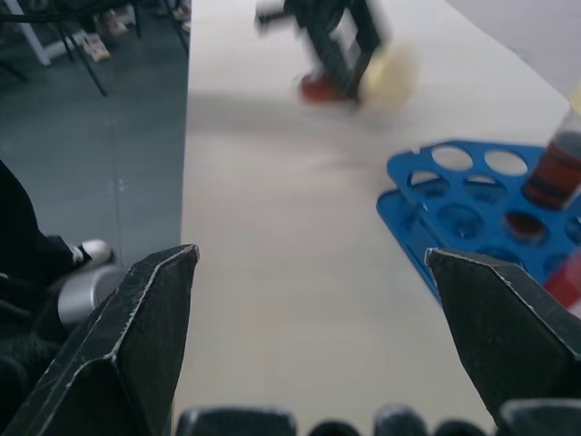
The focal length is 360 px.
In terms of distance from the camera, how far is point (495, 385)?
7.3 cm

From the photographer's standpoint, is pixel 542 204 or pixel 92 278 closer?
pixel 542 204

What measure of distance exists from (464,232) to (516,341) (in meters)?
0.16

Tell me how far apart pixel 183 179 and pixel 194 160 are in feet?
0.08

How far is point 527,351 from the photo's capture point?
0.209 ft

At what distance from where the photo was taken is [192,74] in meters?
0.42

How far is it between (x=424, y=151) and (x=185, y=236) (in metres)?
0.18

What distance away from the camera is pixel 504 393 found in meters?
0.07

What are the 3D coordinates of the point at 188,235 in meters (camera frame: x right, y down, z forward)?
(-0.071, 0.013, 0.262)

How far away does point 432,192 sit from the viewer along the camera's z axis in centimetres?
24.2

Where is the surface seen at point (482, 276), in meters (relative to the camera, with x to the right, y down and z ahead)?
(0.042, 0.013, 0.076)

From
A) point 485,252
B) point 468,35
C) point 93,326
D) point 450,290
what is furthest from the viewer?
point 468,35

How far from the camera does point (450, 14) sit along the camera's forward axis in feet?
1.64

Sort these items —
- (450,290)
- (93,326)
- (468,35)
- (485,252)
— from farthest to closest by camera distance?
1. (468,35)
2. (485,252)
3. (450,290)
4. (93,326)

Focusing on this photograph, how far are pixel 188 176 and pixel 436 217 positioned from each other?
0.650 feet

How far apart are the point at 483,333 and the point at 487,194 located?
0.19m

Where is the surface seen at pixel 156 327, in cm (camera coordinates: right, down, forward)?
(-2.5, 2.1, 6.9)

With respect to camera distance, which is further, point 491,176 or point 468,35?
point 468,35

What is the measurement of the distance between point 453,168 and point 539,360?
0.25 m

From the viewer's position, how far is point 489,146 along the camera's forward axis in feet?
0.85

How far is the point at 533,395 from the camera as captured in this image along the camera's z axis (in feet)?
0.20

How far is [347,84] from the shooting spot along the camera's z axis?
0.26m

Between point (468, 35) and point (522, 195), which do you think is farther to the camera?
point (468, 35)
